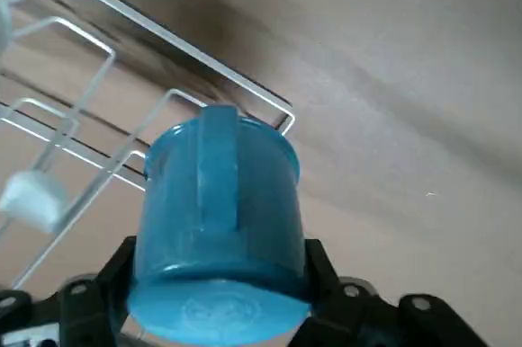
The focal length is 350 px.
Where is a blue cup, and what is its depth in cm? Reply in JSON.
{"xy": [220, 263], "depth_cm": 10.7}
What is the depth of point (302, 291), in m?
0.117
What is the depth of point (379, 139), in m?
0.279
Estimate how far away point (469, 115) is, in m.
0.263
